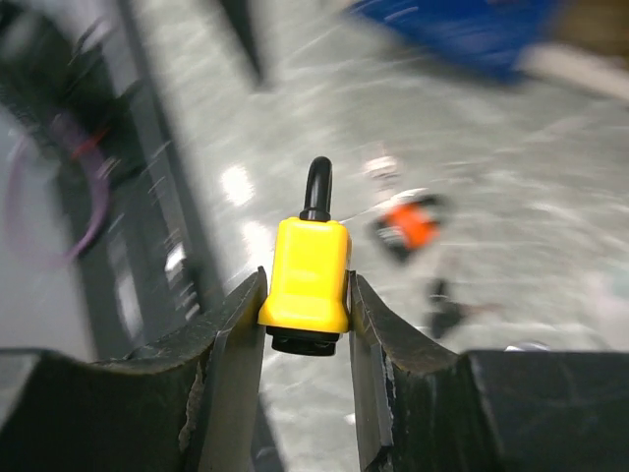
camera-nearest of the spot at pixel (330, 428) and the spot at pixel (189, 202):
The spot at pixel (330, 428)
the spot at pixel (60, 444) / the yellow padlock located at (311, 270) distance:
8 centimetres
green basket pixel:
Can't see any green basket
